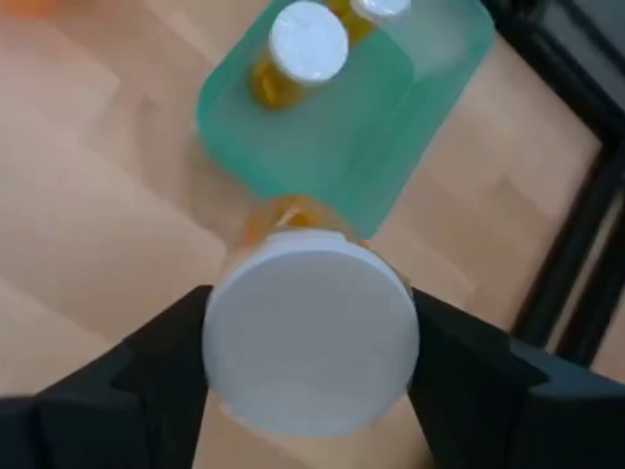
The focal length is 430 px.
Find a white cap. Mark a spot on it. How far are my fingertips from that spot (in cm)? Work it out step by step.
Where the fingertips would meet: pixel (305, 305), depth ≈ 10.9 cm
White cap: pixel (307, 331), depth ≈ 8.8 cm
Forward = object depth - fingertip depth = 8.8 - 10.9 = -2.1 cm
Right of the fingertips ≈ -0.2 cm
Down from the fingertips ≈ 0.2 cm
Total distance = √(forward² + right² + down²) = √((-2.1)² + (-0.2)² + 0.2²) = 2.1 cm
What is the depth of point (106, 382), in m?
0.061
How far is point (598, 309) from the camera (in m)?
0.379
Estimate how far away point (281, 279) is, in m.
0.086
